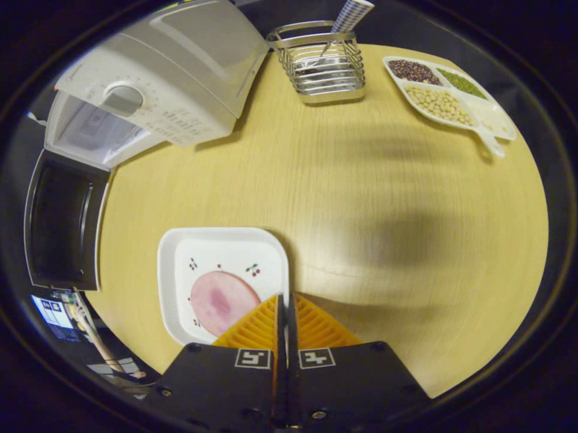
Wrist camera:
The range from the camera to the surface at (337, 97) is 14.4 centimetres.
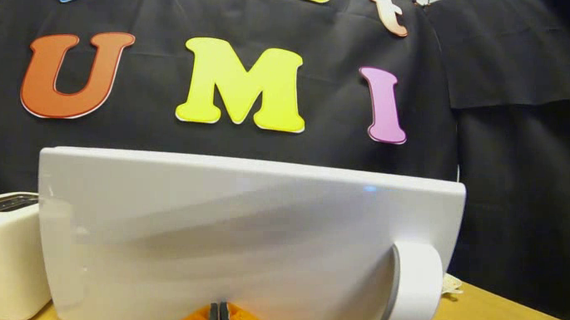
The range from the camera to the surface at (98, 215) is 15.0 centimetres.
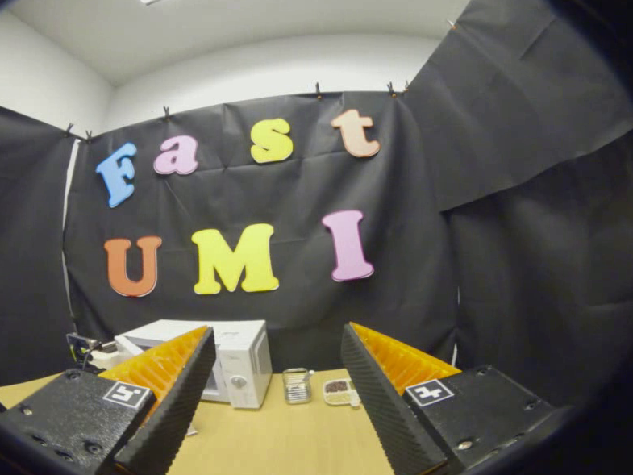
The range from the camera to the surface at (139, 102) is 143.4 centimetres.
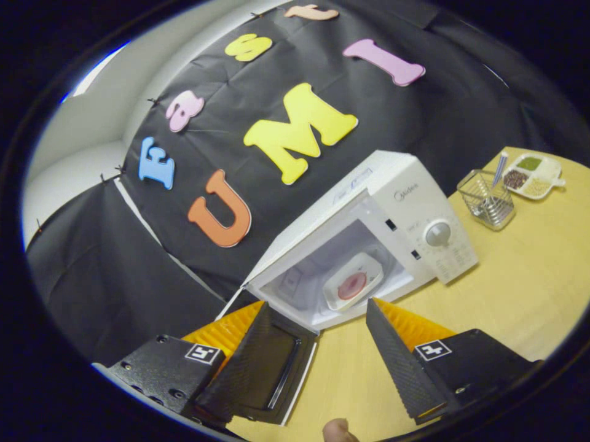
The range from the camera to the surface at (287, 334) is 35.4 centimetres.
